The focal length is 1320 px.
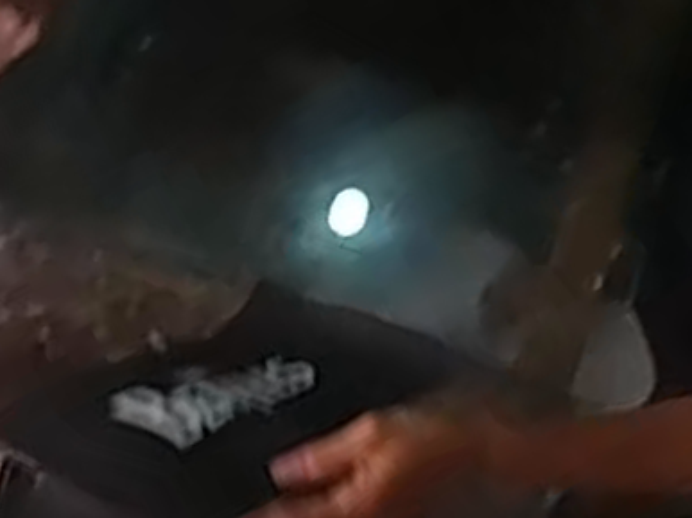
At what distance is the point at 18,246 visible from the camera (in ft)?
3.245

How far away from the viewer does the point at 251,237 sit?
130.4 cm

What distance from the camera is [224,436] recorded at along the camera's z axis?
0.824 metres

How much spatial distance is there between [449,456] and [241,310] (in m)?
0.262

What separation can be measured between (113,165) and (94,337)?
32.7 centimetres

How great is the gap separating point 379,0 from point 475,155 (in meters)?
0.173

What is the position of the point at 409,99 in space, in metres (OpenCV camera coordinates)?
(0.060, -0.153, 1.278)

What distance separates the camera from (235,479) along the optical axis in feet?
2.668

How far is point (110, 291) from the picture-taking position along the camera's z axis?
987 mm

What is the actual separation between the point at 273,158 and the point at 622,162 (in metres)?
0.331

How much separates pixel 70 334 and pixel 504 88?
1.649 ft

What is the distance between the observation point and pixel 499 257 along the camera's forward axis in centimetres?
128.0

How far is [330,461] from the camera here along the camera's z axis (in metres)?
0.779

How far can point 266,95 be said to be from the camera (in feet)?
4.219

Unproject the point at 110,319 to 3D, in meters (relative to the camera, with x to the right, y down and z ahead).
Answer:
(-0.177, 0.046, 0.984)

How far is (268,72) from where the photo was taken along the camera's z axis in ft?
4.206

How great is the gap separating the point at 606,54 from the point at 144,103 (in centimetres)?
43.2

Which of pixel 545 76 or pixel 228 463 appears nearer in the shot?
pixel 228 463

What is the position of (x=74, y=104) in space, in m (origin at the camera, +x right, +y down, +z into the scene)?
(-0.259, -0.147, 1.248)
